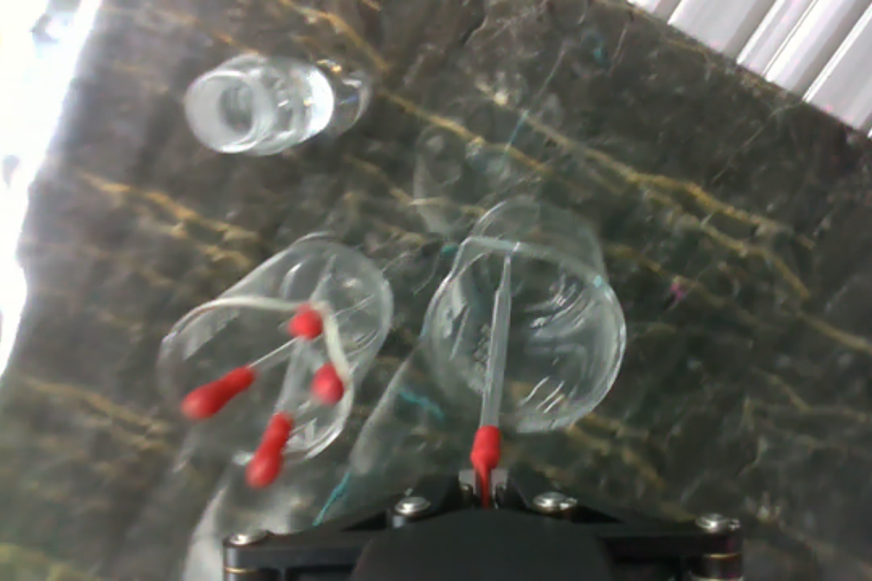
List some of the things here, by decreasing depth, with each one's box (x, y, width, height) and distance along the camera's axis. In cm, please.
1. clear glass beaker: [326, 353, 152, 163]; 44.6 cm
2. clear glass beaker: [423, 199, 202, 234]; 41.1 cm
3. clear glass beaker: [158, 236, 234, 227]; 40.6 cm
4. small glass bottle: [184, 55, 187, 100]; 32.8 cm

